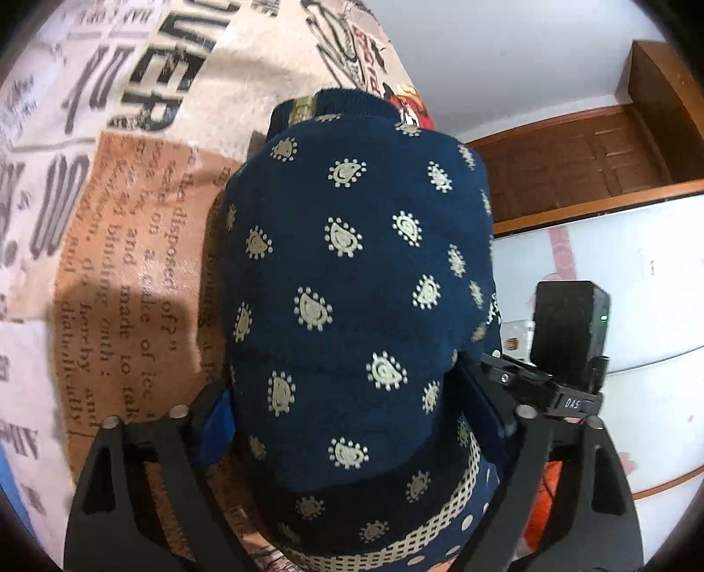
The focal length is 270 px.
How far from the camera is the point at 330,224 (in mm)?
80

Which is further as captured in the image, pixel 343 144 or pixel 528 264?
pixel 528 264

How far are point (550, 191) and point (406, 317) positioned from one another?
1987 millimetres

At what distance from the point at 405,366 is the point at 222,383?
67mm

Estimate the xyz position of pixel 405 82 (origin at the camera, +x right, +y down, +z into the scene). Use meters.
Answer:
(0.080, -0.307, 0.326)

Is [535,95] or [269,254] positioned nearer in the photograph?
[269,254]

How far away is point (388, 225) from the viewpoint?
0.08 meters

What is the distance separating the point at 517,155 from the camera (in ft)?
5.17

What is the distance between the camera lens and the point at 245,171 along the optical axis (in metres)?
0.10

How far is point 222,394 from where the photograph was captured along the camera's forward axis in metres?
0.08

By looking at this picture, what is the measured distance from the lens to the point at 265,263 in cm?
8.5

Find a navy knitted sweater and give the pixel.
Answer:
(352,273)

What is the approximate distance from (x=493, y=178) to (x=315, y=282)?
6.815 ft

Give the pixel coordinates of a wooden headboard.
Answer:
[572,163]

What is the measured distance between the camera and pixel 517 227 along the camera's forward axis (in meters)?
1.08

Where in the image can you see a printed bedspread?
(119, 229)

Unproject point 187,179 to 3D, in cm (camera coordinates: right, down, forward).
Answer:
(-8.4, -5.3, 11.1)

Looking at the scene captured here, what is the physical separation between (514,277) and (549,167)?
1.05 metres

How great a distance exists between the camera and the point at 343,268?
3.19 inches
